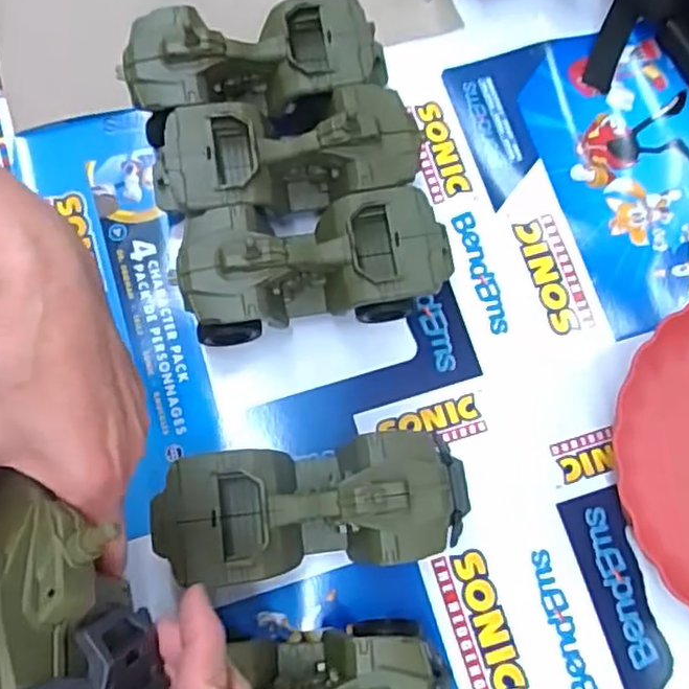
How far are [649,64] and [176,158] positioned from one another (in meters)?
0.40

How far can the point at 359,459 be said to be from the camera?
0.43 metres

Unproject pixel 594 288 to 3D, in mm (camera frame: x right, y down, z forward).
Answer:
(194, -44, 533)

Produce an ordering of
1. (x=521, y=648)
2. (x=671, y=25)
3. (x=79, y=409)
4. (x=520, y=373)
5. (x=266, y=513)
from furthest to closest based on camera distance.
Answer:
(x=671, y=25) > (x=520, y=373) > (x=521, y=648) > (x=266, y=513) > (x=79, y=409)

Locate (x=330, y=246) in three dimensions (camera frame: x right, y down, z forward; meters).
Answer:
(-0.009, -0.066, 0.462)

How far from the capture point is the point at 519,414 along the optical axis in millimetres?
504

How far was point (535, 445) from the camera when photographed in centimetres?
49.7

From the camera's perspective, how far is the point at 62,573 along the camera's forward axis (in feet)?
0.76

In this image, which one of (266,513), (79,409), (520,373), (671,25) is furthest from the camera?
(671,25)

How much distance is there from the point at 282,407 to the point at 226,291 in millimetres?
103

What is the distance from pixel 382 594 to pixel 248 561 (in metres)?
0.11

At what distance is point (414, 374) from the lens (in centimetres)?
50.8

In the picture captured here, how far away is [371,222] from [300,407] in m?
0.14

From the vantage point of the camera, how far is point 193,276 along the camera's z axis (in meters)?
0.45

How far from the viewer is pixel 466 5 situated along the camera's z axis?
1.896 feet

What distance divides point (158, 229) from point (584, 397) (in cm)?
34.3

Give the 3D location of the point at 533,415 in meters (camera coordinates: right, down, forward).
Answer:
(0.139, 0.052, 0.503)

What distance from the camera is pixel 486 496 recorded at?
488 millimetres

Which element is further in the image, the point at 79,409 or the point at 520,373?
the point at 520,373

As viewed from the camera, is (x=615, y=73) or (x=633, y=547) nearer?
(x=633, y=547)

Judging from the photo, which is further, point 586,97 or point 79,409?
point 586,97

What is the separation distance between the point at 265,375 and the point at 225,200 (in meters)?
0.13

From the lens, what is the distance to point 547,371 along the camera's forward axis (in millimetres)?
512
